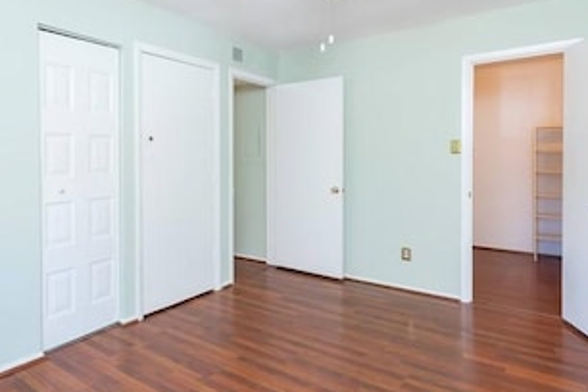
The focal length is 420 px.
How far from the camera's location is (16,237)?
7.17 ft

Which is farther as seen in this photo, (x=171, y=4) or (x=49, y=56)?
(x=171, y=4)

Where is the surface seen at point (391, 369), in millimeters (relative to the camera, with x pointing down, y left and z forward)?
(961, -484, 2602)

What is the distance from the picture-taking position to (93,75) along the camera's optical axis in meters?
2.58

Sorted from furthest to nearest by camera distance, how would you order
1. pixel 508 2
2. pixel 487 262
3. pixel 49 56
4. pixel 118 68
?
pixel 487 262, pixel 508 2, pixel 118 68, pixel 49 56

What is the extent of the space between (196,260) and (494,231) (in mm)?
4208

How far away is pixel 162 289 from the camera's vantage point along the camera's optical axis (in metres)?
3.24

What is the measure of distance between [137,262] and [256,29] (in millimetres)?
2252

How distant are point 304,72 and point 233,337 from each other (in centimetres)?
280

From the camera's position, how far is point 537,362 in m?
2.83

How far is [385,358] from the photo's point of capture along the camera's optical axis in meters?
2.74

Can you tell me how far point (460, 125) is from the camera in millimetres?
3777

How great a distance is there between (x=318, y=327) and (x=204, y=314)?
33.8 inches

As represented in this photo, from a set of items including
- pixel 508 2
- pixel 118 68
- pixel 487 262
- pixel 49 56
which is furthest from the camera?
pixel 487 262

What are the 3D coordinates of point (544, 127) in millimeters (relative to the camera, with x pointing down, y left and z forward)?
(-869, -2884, 5757)

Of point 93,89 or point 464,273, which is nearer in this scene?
point 93,89

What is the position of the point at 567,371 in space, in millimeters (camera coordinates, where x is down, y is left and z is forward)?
(945, -1430, 2747)

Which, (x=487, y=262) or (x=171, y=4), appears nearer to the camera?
(x=171, y=4)

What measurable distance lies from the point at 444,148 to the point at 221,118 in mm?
1923

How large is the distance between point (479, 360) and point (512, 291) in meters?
1.70

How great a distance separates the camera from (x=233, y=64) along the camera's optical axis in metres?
3.85

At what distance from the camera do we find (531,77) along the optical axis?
5.76 metres

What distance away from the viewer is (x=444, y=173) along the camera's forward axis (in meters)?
3.89
